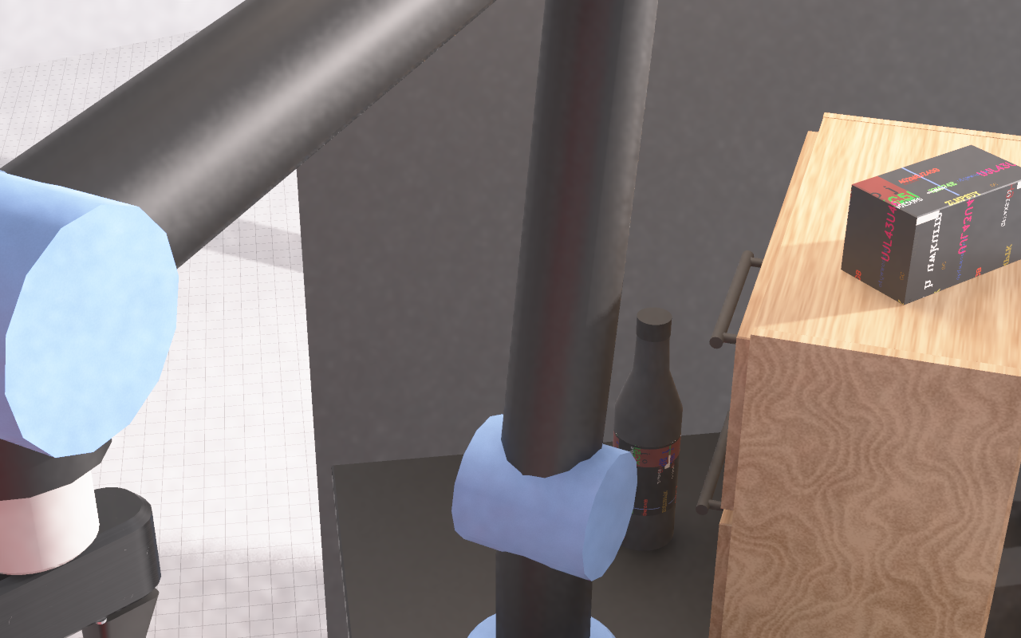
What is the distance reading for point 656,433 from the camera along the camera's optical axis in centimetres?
139.4

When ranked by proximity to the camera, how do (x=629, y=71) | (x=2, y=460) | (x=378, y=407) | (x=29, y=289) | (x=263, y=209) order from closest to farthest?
1. (x=29, y=289)
2. (x=2, y=460)
3. (x=629, y=71)
4. (x=378, y=407)
5. (x=263, y=209)

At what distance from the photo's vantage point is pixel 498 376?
1.95 metres

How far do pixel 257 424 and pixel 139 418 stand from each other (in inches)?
8.43

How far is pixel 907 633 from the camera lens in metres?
1.21

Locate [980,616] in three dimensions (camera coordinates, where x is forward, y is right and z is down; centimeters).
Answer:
(118.1, 34.7, 22.0)

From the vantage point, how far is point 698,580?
142.5 centimetres

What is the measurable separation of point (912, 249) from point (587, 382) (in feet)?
0.82

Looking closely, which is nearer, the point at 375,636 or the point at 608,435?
the point at 375,636

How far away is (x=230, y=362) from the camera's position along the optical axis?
3.02 metres

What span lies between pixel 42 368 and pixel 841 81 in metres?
1.38

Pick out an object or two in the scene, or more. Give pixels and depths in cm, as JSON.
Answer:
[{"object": "box", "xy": [934, 223], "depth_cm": 113.6}]

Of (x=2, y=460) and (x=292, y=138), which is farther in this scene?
(x=292, y=138)

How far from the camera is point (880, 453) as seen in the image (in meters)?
1.14

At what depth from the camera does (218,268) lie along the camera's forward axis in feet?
10.96

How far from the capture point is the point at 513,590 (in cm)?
122.0

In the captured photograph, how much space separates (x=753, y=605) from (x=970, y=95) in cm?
85.2

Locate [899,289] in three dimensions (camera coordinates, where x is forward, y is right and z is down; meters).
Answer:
(1.157, 0.281, -0.021)
